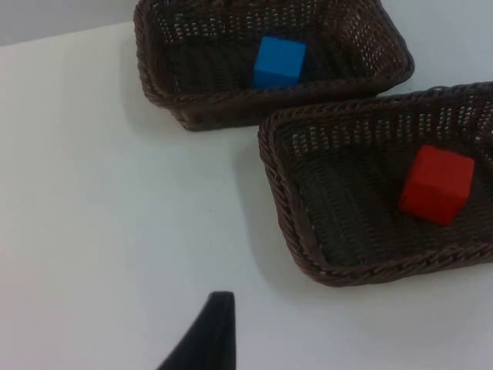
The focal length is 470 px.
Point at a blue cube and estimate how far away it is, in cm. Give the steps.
Position in the image: (279, 62)
Opposite edges: (255, 61), (302, 70)
Size in pixels = √((302 − 255)² + (70 − 61)²) = 48 px
True size ≈ 5.1 cm
Depth = focal length × true size / size in pixels = 470 × 5.1 / 48 = 49.9 cm
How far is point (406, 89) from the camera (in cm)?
59.0
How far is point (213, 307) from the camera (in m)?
0.105
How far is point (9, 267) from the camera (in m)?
0.430
